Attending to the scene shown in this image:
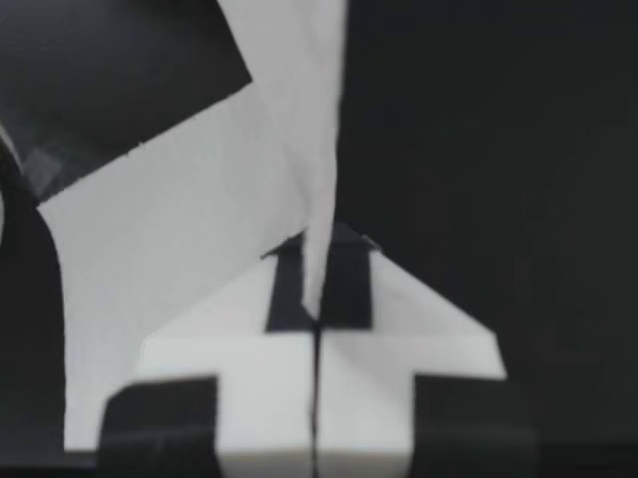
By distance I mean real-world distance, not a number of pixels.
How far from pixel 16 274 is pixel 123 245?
5.1 cm

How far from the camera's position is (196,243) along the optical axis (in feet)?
0.931

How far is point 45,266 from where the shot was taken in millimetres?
290

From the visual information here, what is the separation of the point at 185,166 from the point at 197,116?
0.030 metres

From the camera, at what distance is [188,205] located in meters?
0.292

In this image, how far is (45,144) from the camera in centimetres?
31.3

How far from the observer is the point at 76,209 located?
11.66 inches

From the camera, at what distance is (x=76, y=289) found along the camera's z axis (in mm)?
281

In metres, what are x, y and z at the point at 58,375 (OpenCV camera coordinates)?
(-0.110, 0.054, 0.270)

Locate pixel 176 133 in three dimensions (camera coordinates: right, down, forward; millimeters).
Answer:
(-68, -56, 309)

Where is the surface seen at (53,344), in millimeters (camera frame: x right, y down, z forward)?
(-114, 42, 276)

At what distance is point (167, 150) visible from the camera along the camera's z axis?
12.03 inches

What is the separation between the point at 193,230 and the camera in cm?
28.6

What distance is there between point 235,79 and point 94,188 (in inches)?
3.57

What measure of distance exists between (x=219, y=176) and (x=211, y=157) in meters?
0.012

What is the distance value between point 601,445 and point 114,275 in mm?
216

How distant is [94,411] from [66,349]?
0.032 m

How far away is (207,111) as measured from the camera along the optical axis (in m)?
0.313
